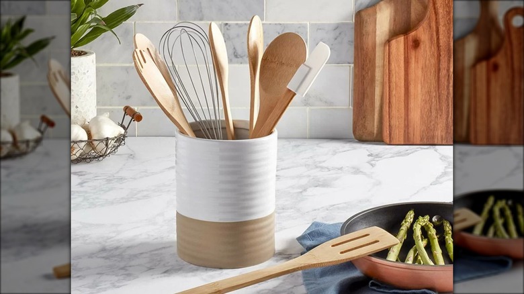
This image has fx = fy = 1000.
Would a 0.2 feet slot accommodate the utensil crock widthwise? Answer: Nope.
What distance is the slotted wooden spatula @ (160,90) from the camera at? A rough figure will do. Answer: Approx. 4 feet.
